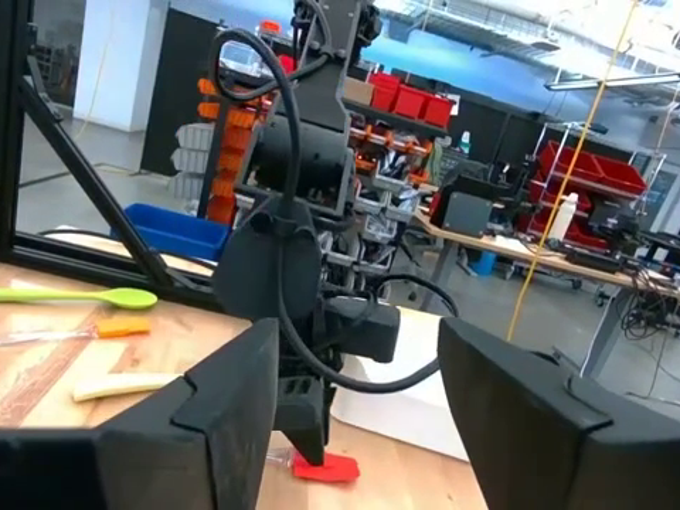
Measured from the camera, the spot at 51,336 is 459 mm away.
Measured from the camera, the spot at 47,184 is 3350 mm away.
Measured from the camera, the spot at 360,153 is 2209 mm away.
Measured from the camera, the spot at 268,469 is 381 mm away.
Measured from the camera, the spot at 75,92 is 4819 mm away.
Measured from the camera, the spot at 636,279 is 2491 mm away.
